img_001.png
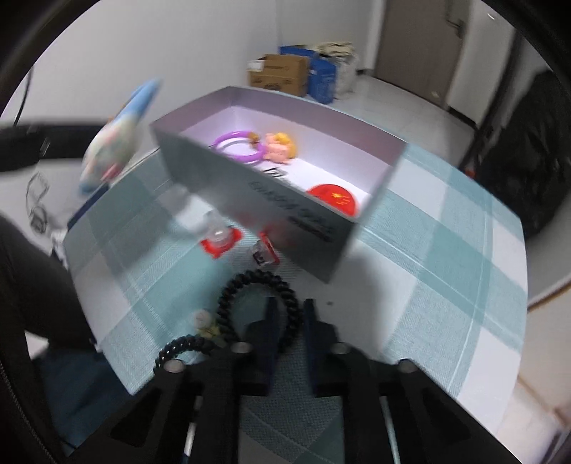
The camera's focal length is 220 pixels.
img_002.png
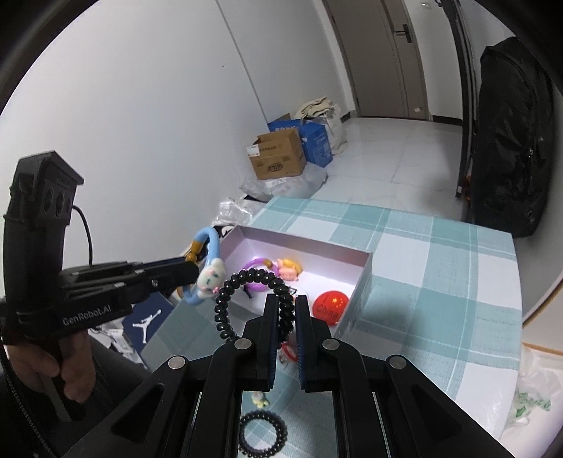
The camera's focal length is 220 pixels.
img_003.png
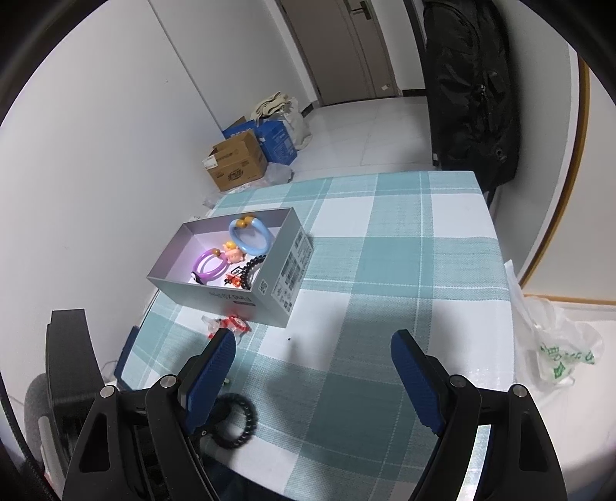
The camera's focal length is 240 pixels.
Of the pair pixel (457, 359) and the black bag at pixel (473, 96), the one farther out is the black bag at pixel (473, 96).
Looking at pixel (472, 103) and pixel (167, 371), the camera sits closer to pixel (167, 371).
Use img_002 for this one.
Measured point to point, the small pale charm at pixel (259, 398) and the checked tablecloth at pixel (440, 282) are 23.0 centimetres apart.
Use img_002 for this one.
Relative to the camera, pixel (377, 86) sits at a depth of 170.4 centimetres.
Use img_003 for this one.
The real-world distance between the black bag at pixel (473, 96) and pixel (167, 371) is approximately 58.7 centimetres.
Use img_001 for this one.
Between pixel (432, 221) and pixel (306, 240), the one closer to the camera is pixel (306, 240).
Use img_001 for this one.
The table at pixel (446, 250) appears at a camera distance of 15.3 centimetres.
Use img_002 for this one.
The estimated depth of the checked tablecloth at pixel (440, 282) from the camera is 20.2 centimetres.
